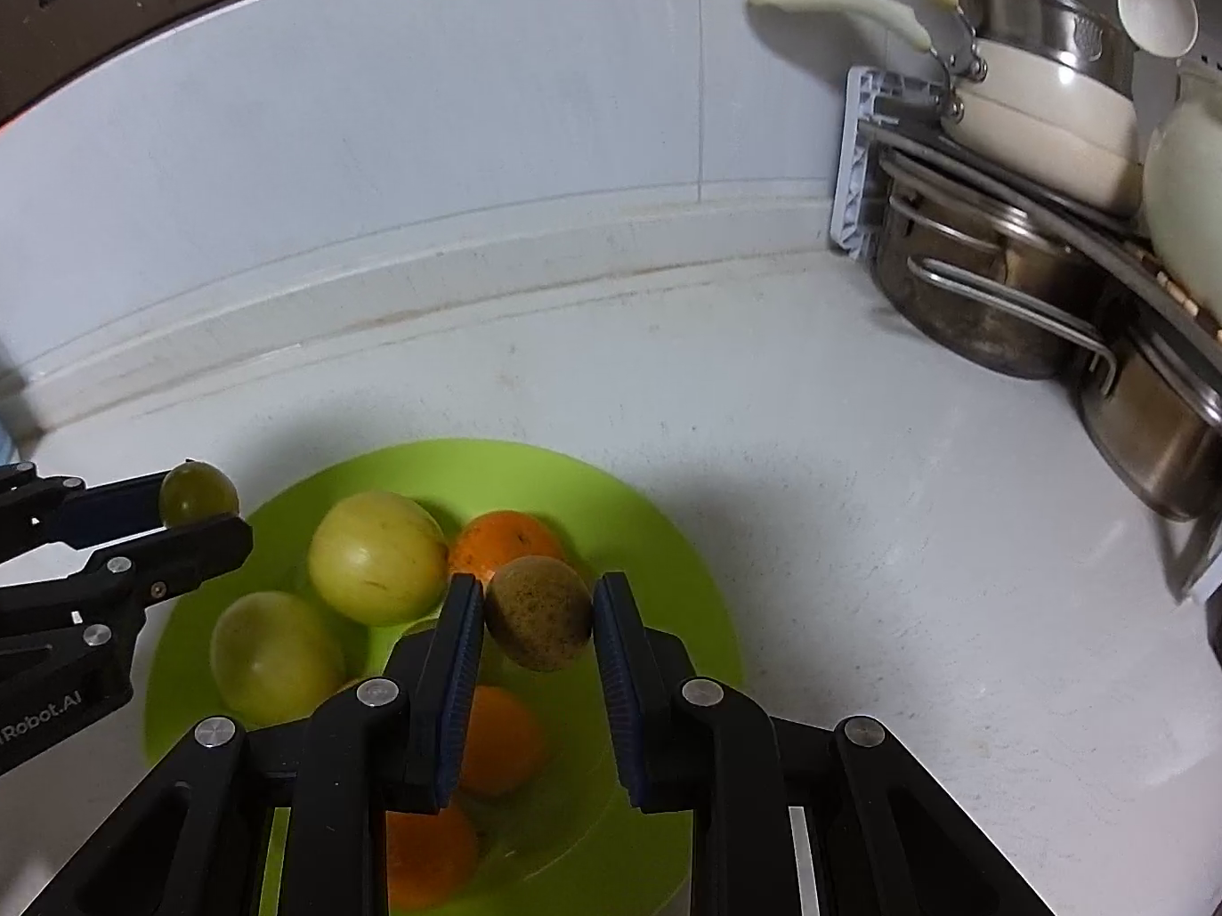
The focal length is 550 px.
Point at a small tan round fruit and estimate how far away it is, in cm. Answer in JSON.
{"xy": [537, 597], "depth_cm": 11.7}
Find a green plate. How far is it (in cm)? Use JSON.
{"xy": [576, 871], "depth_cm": 11.9}
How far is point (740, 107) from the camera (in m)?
0.33
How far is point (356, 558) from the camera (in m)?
0.17
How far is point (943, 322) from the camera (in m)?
0.29
